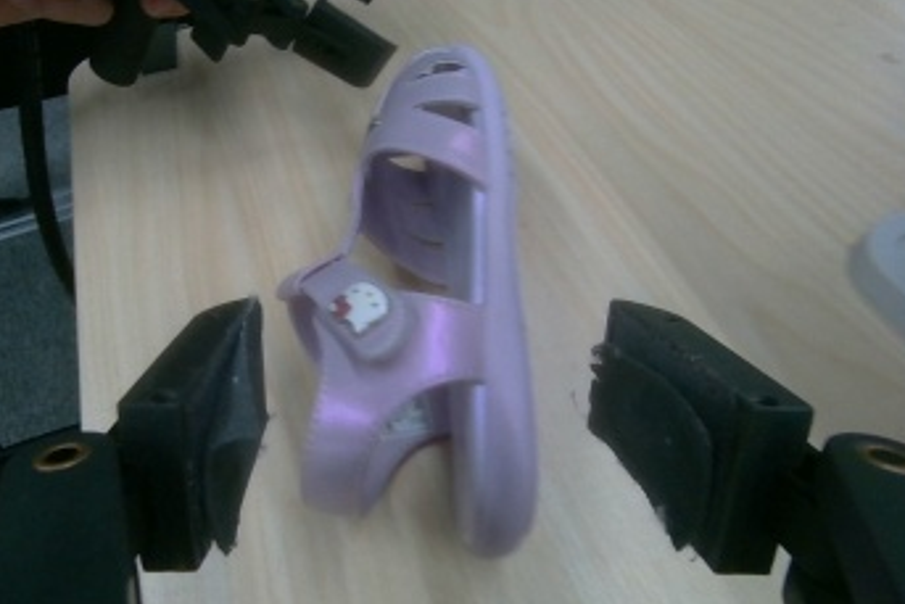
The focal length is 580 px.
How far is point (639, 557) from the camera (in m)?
0.17
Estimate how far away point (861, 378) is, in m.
0.19
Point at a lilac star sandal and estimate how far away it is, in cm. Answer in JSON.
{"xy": [420, 354], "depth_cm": 14.3}
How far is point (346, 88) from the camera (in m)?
0.30
